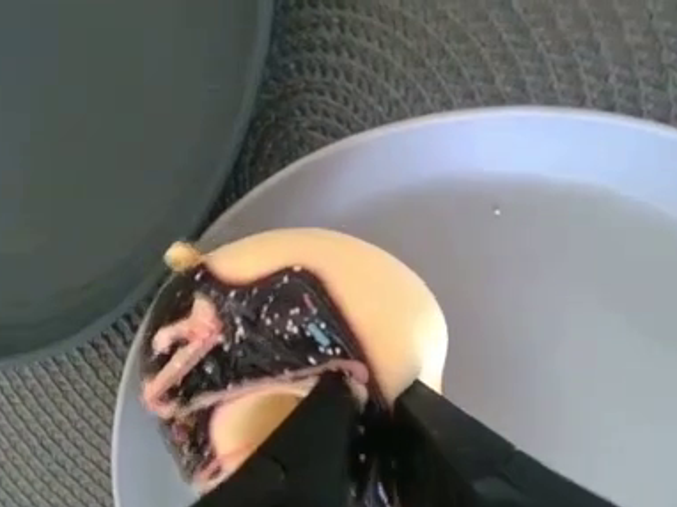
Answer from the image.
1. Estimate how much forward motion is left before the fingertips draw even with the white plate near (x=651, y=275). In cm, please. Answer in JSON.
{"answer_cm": 2.6}
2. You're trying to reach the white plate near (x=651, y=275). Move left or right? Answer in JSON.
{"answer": "right"}
